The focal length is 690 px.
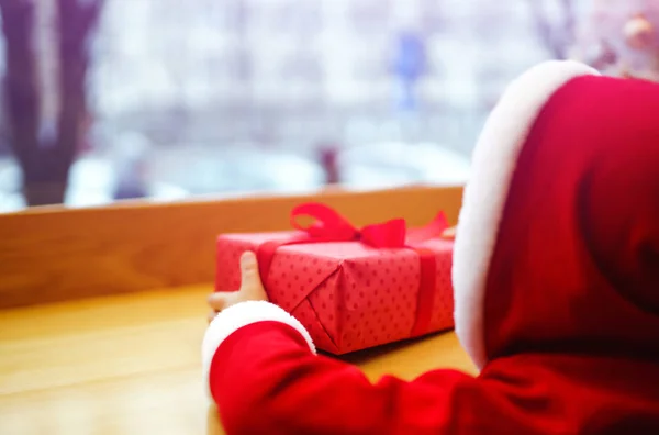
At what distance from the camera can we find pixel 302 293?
62 cm

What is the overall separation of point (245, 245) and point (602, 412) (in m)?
0.40

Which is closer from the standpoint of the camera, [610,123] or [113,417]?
[610,123]

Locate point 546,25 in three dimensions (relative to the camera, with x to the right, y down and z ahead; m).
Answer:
(0.40, -0.36, 1.29)

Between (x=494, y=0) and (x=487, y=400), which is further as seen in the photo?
(x=494, y=0)

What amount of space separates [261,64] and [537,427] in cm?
79

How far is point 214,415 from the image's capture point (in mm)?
514

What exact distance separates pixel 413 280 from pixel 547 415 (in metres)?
0.27

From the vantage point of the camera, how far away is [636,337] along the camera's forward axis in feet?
1.33

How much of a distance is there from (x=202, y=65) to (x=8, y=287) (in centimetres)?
41

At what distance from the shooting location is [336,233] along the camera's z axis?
71 cm

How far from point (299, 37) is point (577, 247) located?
77 centimetres

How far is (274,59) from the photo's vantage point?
107cm

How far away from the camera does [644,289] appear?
0.39 meters

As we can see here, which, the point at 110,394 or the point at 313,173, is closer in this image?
the point at 110,394

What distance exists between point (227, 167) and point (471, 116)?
0.47 m

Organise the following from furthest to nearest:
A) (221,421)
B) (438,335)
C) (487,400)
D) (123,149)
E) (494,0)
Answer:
(494,0), (123,149), (438,335), (221,421), (487,400)

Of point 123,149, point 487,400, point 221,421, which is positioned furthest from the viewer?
point 123,149

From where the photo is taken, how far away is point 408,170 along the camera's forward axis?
1.20 m

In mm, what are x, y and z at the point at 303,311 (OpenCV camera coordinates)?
(-23, 84, 617)

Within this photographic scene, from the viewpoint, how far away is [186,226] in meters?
0.95

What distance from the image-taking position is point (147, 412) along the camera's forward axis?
515 mm

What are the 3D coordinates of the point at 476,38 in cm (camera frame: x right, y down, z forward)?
(26, -32, 124)
